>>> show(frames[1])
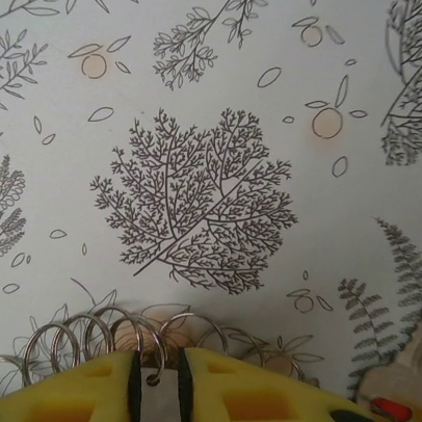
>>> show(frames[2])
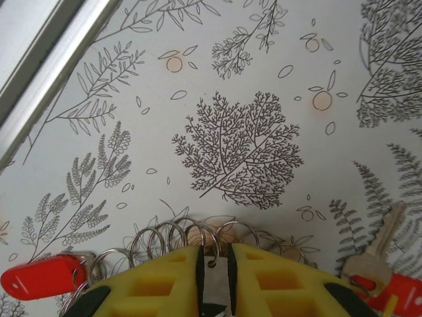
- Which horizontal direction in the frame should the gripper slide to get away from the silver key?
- left
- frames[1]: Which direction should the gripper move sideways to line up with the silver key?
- right
